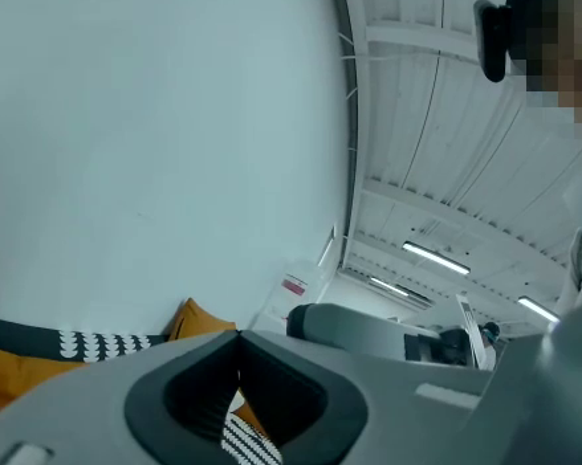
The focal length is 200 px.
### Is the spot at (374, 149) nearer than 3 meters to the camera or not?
Yes

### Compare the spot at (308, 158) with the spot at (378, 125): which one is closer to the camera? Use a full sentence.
Looking at the spot at (308, 158) and the spot at (378, 125), the camera sits closer to the spot at (308, 158).

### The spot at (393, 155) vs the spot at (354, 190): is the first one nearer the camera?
Yes

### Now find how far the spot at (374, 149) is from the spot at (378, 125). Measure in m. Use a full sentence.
Measured in 3D, the distance from the spot at (378, 125) to the spot at (374, 149) is 0.39 meters.

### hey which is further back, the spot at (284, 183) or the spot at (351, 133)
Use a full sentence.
Ranking the spot at (284, 183) and the spot at (351, 133) by depth, the farther comes out as the spot at (351, 133).

